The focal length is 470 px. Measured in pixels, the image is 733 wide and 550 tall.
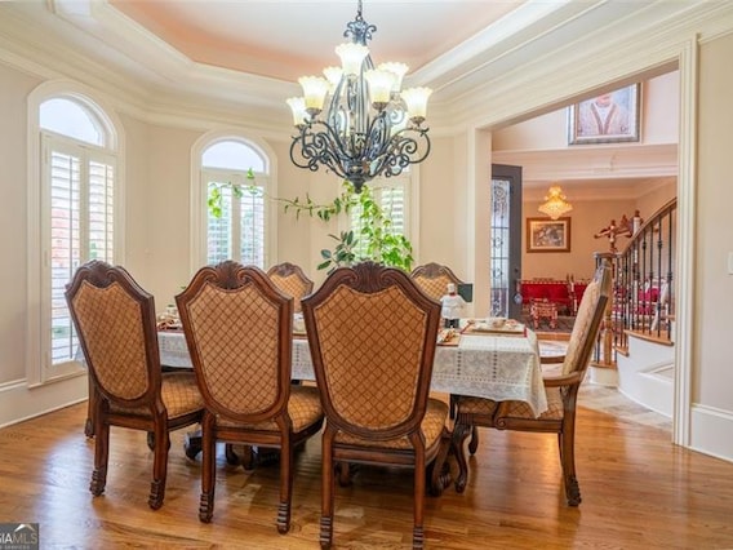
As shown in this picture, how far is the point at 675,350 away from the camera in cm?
293

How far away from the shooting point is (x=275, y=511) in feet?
6.99

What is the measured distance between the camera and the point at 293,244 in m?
5.18

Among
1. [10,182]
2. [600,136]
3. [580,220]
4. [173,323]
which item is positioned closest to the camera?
[173,323]

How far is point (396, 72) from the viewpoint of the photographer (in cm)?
276

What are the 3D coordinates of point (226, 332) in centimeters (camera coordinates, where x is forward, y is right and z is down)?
(192, -57, 24)

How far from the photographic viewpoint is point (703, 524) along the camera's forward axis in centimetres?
198

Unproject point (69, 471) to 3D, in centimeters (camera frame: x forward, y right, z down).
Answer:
(250, -158, 105)

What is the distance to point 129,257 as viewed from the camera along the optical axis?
4.26m

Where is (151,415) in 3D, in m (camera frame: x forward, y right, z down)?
(2.13, -0.98, 0.64)

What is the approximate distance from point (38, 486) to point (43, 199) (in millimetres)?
2102

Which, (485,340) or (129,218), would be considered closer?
(485,340)

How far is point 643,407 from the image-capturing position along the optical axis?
3.65 m

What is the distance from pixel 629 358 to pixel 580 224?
21.9ft

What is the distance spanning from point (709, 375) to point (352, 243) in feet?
10.5

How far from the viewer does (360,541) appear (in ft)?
6.23

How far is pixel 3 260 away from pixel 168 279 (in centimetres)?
151

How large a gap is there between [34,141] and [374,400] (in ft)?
10.6

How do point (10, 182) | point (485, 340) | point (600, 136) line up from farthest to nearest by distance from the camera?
point (600, 136) → point (10, 182) → point (485, 340)

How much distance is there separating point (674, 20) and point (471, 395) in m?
2.70

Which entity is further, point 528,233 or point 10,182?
point 528,233

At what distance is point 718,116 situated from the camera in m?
2.74

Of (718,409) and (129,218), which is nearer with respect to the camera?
(718,409)
